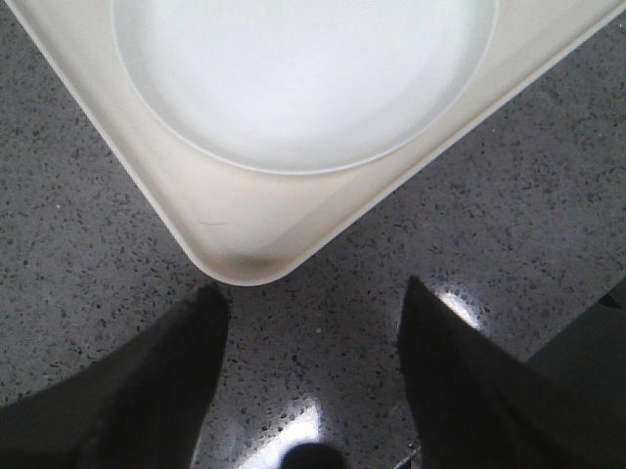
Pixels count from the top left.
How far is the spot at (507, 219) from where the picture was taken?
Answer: 22.1 centimetres
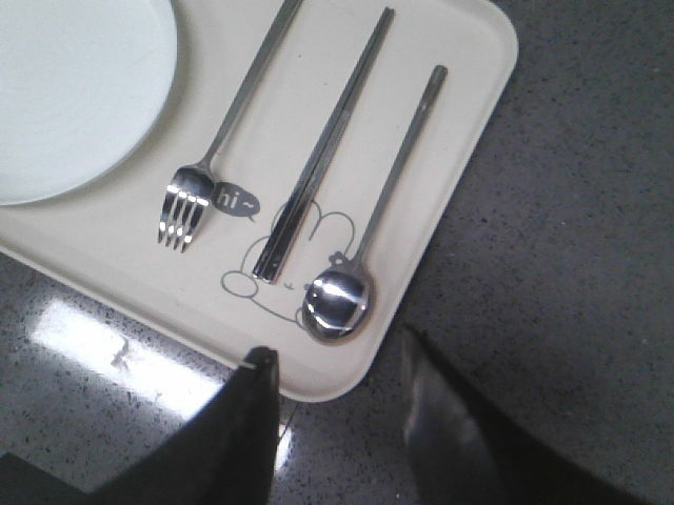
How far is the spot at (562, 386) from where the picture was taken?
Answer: 29.4 centimetres
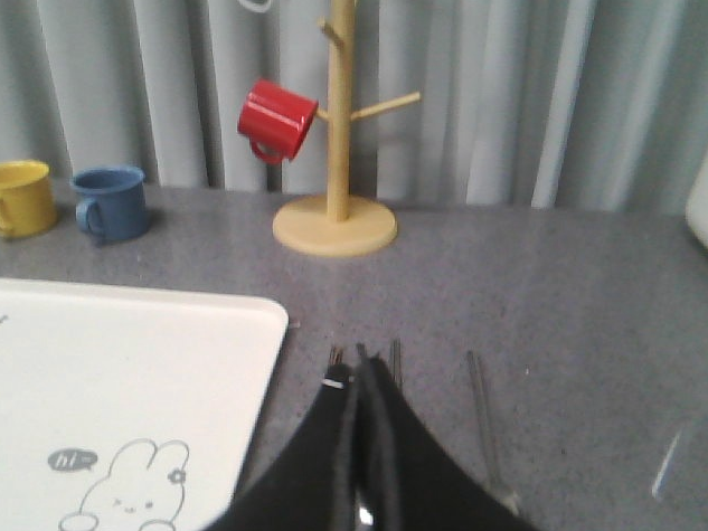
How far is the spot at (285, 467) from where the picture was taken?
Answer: 7.6 centimetres
